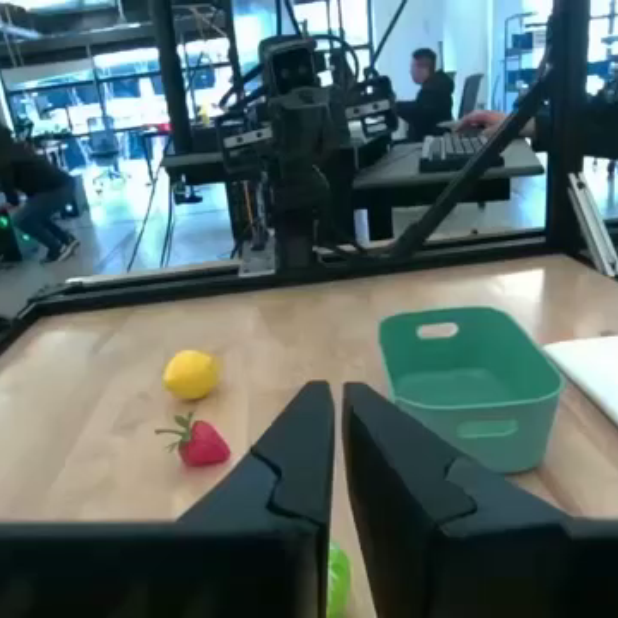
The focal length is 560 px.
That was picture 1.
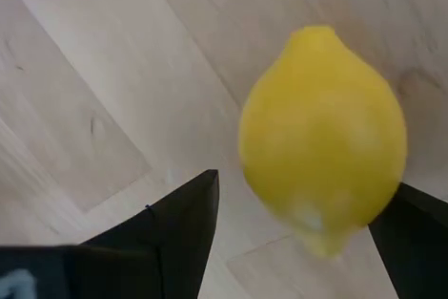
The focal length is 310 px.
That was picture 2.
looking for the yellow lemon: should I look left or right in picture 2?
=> right
